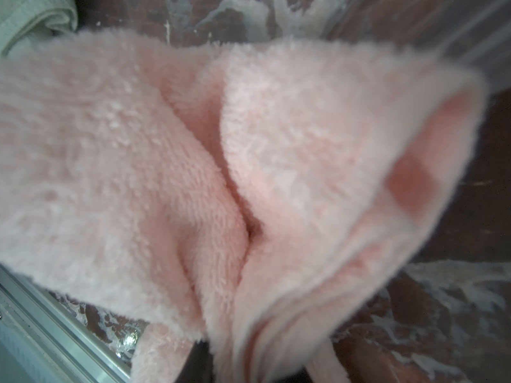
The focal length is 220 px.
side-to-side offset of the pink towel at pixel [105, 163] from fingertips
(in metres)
0.032 m to the left.
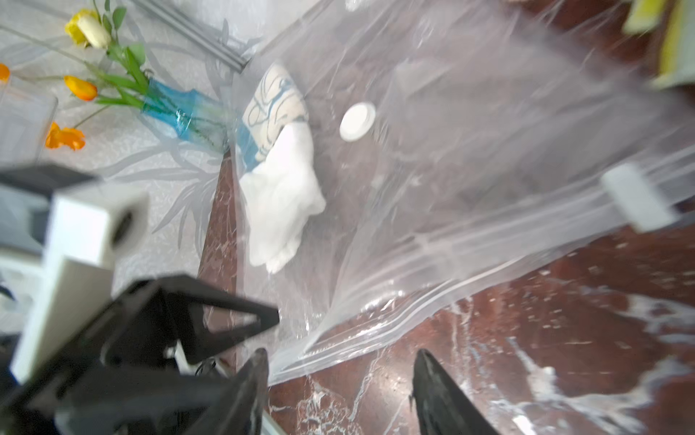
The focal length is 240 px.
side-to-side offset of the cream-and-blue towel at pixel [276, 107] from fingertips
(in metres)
0.125 m to the left.
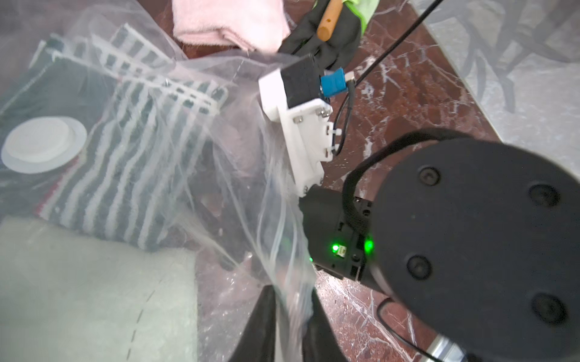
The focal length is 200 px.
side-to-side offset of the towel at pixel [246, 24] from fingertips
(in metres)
0.056 m to the left.
